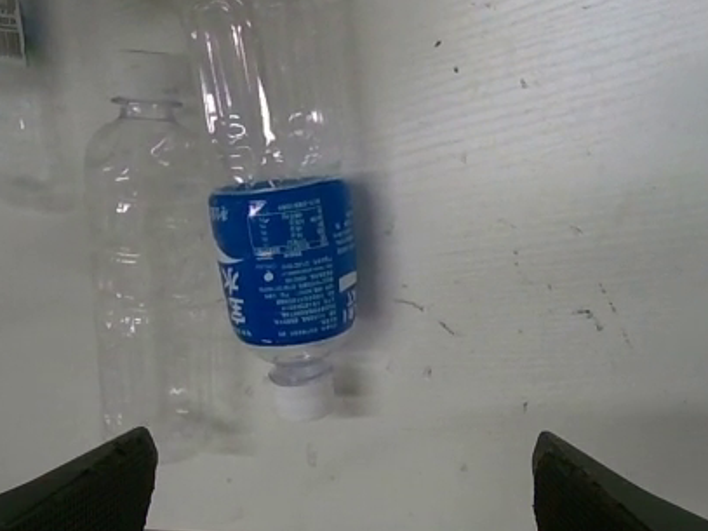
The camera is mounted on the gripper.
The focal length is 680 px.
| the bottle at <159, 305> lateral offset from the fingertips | left by 4.8 inches |
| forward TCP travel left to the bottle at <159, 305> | 8.1 inches |
